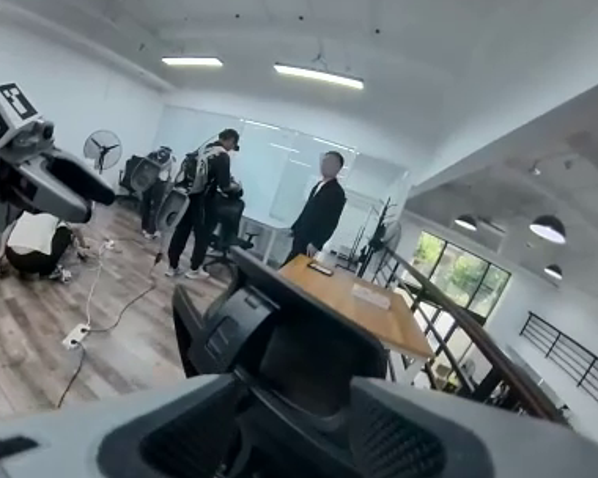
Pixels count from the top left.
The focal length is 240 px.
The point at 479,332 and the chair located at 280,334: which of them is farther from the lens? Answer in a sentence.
Of the point at 479,332 and the chair located at 280,334, the one sitting further away is the point at 479,332.
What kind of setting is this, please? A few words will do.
An indoor office-like space
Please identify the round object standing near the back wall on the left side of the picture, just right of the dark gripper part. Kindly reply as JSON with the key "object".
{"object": "fan"}
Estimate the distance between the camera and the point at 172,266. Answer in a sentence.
Looking through the camera, the point at 172,266 is about 8.1 ft away.
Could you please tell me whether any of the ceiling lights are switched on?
Yes, some of the ceiling lights are on.
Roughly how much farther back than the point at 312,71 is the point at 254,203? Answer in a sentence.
Depth-wise, the point at 254,203 exceeds the point at 312,71 by 5.1 ft.
